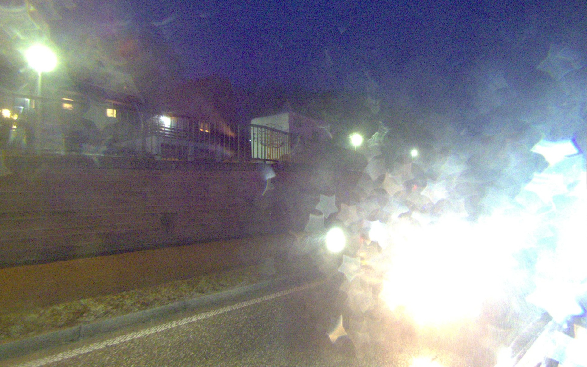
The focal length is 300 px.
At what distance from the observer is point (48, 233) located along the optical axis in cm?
519

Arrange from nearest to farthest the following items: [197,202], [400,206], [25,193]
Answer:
[400,206] < [25,193] < [197,202]

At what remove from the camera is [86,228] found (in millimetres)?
5538

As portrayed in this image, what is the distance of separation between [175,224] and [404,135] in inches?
1370

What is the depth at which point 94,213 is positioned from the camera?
5.61 metres

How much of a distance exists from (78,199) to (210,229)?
2629 mm

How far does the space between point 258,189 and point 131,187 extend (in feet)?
9.78

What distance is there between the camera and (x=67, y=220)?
5348 mm

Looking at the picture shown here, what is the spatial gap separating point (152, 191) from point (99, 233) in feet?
3.88

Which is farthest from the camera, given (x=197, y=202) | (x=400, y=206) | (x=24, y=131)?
(x=24, y=131)

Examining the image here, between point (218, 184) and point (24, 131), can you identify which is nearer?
point (218, 184)

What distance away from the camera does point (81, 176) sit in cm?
550

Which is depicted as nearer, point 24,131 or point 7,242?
point 7,242

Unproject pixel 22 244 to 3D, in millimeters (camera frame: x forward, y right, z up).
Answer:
(4952, -4353, -1019)

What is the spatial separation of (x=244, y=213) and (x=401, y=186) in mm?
4003

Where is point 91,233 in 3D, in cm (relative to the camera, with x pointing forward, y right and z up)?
(557, -363, -95)

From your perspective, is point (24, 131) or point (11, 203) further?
point (24, 131)

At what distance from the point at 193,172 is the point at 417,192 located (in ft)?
15.4

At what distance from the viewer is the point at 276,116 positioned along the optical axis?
14.1m

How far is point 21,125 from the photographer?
15.5 meters

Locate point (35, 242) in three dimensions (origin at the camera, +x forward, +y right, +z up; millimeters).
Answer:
(5061, -4228, -996)

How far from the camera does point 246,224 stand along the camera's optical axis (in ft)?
25.1

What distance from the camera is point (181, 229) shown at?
260 inches
